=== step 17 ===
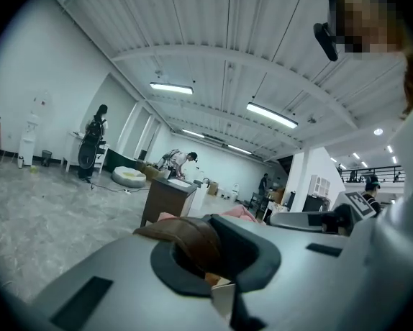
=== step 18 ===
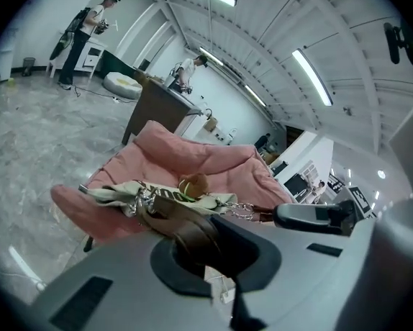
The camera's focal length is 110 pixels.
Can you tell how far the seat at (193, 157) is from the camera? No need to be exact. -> About 63 cm
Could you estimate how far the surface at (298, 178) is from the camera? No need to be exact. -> About 234 cm
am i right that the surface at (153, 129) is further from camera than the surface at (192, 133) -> No
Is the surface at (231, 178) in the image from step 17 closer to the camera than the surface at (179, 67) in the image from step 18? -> No
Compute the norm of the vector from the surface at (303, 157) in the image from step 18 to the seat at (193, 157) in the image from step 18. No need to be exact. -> About 309 cm
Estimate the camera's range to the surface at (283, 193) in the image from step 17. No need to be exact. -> About 334 cm
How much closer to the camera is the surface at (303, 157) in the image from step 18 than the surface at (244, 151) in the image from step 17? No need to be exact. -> 214 cm
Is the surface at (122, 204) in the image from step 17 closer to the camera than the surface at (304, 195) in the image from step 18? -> Yes
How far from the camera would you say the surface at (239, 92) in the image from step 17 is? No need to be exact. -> About 204 cm
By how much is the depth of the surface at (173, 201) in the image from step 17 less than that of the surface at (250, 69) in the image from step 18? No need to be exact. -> 164 cm
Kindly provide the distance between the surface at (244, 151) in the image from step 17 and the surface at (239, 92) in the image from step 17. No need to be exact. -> About 272 cm
